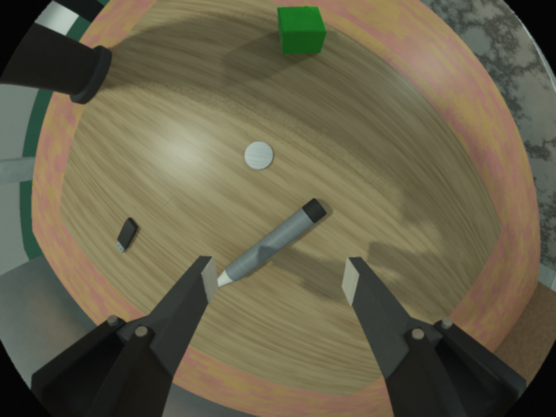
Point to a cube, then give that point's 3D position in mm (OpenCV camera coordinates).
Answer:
(301,29), at (17, -134, 98)

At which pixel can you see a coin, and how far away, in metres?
(258, 155), 0.149 metres

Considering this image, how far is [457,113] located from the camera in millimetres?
131

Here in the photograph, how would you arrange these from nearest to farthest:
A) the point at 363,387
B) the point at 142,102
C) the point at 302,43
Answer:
the point at 302,43 → the point at 142,102 → the point at 363,387

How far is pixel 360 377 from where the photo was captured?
0.21 metres

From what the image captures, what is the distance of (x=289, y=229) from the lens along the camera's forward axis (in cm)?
14.5

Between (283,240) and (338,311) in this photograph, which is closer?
(283,240)

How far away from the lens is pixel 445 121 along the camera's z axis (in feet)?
0.44

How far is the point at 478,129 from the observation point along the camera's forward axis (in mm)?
131

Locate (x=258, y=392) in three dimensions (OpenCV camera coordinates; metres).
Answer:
(-0.034, 0.318, 0.221)

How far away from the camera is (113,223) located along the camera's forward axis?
16.8 cm

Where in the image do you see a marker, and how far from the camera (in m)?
[273,241], 0.147 m

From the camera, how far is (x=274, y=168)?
0.15m

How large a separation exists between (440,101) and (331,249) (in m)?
0.20

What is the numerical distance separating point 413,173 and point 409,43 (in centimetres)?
15.7

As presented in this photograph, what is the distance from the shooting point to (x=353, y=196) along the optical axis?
0.15m

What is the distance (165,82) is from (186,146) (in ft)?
0.25

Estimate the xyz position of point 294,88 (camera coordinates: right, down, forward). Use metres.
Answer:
(0.014, -0.102, 0.139)

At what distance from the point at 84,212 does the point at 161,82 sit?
20.3 centimetres

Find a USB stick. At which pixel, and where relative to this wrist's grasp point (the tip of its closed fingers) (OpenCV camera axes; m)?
(126, 234), offset (-0.168, -0.009, 0.057)

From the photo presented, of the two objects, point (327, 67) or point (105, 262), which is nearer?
point (327, 67)
